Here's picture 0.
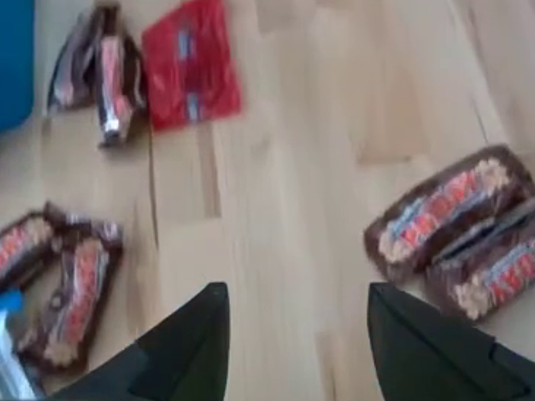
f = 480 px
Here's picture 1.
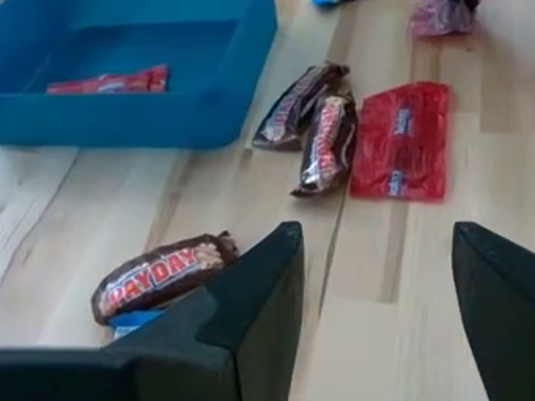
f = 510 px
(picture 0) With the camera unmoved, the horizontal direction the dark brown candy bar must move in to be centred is left.
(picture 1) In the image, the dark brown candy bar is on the left.
